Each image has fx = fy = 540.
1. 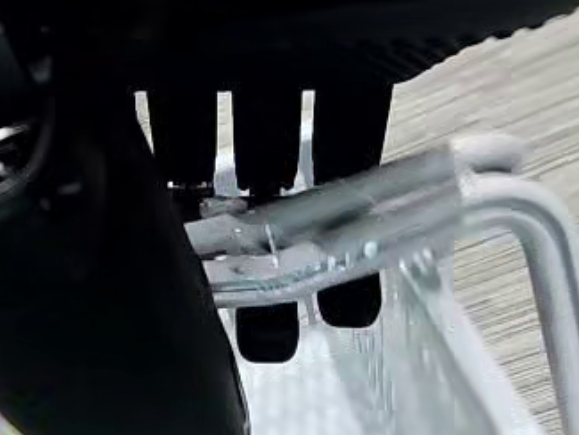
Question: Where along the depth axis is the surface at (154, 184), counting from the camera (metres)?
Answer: Estimated at 0.065 m.

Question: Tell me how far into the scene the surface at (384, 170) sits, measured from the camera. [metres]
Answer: The camera is 0.112 m from the surface at (384, 170).

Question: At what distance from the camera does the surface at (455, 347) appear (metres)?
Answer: Maybe 0.175 m.

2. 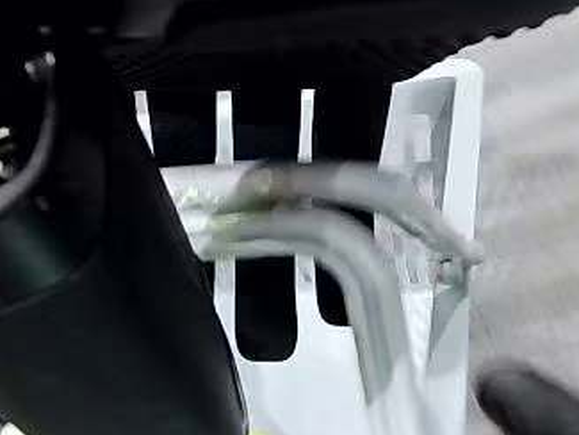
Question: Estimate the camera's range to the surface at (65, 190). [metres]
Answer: It's roughly 0.056 m from the lens.

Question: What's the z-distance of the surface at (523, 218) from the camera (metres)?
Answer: The surface at (523, 218) sits about 0.633 m away.

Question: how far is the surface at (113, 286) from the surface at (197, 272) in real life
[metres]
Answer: Straight line: 0.018 m.

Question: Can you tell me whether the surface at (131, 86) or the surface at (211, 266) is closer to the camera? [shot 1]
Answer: The surface at (131, 86), by the look of it.

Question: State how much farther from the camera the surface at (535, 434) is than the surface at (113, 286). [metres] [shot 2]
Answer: The gap is 0.469 m.

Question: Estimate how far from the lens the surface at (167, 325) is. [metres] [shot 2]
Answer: Maybe 0.073 m.

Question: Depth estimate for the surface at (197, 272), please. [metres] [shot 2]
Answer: 0.080 m from the camera.

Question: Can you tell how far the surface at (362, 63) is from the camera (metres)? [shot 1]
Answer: The depth is 0.074 m.

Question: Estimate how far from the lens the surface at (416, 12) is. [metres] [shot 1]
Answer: I'd estimate 0.064 m.

